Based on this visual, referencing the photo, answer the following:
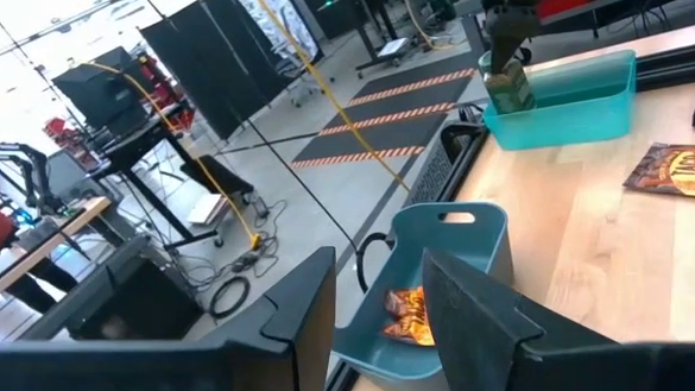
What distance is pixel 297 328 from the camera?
6.2 cm

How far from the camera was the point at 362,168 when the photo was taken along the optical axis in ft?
9.326

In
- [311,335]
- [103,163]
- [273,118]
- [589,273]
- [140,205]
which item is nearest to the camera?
[311,335]

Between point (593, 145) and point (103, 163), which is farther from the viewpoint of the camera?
point (103, 163)

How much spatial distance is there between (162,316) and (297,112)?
336.2 cm

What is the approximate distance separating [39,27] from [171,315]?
3627 millimetres

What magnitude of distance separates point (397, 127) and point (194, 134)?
3.307 meters

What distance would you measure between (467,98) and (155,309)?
99.27 inches

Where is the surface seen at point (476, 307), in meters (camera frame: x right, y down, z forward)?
(0.025, 0.022, 0.076)

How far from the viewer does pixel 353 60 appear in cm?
550.7

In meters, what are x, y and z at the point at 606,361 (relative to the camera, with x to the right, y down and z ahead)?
(0.029, 0.019, 0.043)

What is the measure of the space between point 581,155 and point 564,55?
2.517 metres

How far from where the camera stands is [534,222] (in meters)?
0.459

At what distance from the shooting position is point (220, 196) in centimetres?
315.0

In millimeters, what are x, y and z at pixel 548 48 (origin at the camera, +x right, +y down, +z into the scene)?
(1451, -1065, 2775)

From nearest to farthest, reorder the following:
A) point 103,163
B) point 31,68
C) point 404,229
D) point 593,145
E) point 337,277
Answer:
1. point 404,229
2. point 593,145
3. point 337,277
4. point 103,163
5. point 31,68

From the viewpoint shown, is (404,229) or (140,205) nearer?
(404,229)

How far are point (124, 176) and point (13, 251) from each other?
2.957 ft

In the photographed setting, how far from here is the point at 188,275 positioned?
9.357 feet

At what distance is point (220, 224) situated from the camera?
3162 mm

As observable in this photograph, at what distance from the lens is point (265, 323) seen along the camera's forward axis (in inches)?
2.48

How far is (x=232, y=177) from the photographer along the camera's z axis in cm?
325.7

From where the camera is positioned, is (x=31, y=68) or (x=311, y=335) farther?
(x=31, y=68)
